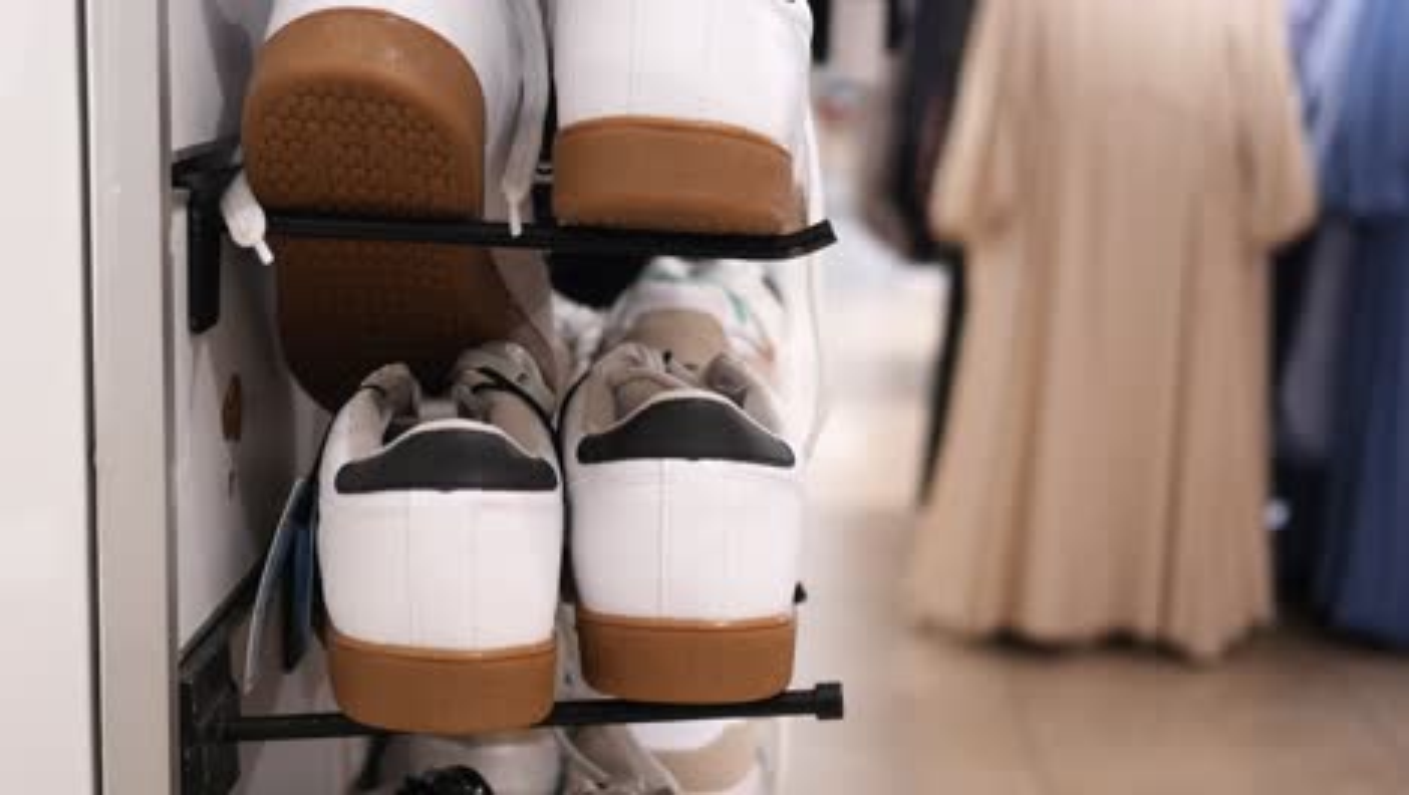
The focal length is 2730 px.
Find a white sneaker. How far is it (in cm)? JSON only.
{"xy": [687, 492], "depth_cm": 91.9}
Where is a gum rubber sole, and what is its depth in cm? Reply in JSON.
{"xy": [371, 164], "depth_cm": 89.7}
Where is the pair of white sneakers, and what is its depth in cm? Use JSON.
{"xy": [579, 489], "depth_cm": 94.1}
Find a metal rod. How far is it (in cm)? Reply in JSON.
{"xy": [564, 715], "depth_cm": 94.3}
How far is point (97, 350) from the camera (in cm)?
88.8
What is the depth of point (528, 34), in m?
0.98
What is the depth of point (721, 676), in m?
0.92
